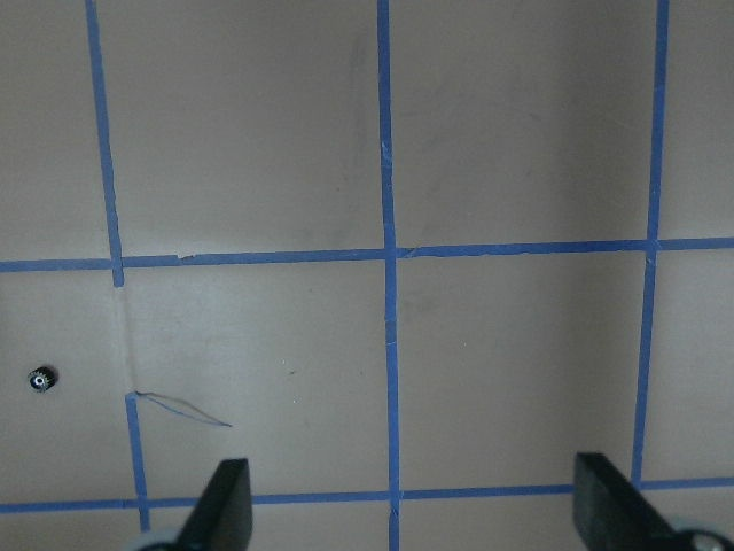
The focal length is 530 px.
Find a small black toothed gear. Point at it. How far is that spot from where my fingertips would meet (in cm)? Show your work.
Where the fingertips would meet: pixel (408, 467), depth ≈ 16.0 cm
Small black toothed gear: pixel (41, 378), depth ≈ 49.2 cm
Ahead = object depth - fingertip depth = 49.2 - 16.0 = 33.2 cm
Right of the fingertips ≈ -31.5 cm
Down from the fingertips ≈ 3.7 cm
Distance = √(ahead² + right² + down²) = √(33.2² + (-31.5)² + 3.7²) = 45.9 cm
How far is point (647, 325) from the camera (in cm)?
50.2
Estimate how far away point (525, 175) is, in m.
0.475
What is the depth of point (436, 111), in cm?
46.3
